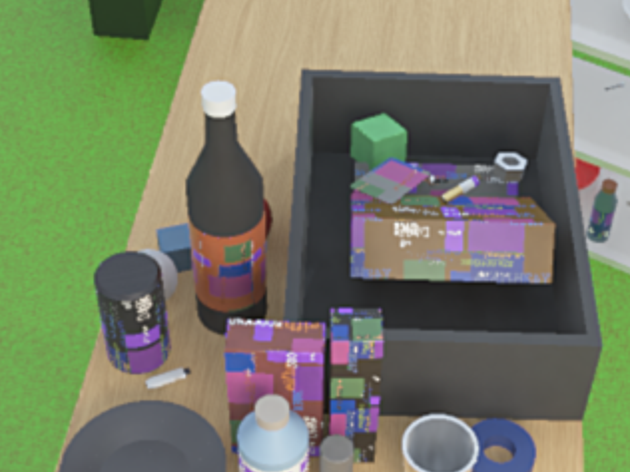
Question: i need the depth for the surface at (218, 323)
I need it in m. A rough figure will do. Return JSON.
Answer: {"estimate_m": 1.3}

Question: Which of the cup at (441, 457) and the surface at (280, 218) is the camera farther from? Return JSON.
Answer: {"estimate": "surface at (280, 218)"}

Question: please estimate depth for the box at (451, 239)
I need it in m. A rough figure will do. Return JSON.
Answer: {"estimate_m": 1.2}

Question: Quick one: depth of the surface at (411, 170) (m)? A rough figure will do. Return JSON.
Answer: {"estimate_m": 1.4}

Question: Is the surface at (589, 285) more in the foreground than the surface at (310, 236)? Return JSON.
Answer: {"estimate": true}

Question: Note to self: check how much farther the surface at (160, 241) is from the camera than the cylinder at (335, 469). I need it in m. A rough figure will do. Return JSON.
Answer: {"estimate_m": 0.2}

